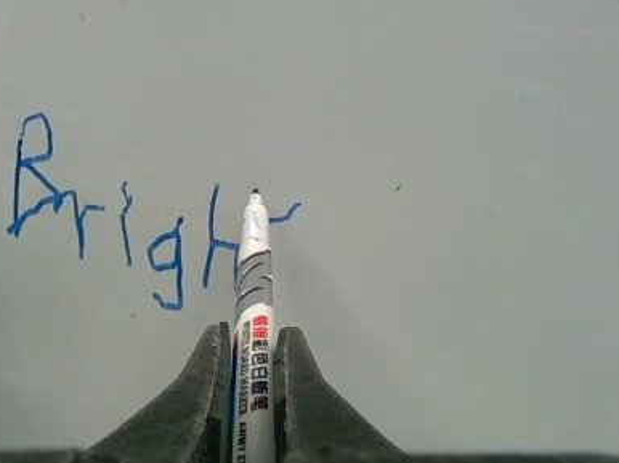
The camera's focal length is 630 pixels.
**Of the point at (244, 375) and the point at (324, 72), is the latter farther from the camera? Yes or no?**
yes

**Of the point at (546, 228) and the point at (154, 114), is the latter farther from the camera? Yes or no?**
yes

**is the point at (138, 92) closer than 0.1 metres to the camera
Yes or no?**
no

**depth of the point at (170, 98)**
0.221 metres

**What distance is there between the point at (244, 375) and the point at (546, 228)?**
0.113 metres

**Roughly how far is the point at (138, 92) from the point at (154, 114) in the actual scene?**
0.010 metres

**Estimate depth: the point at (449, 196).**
0.200 metres

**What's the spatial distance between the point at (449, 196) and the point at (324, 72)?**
0.056 metres

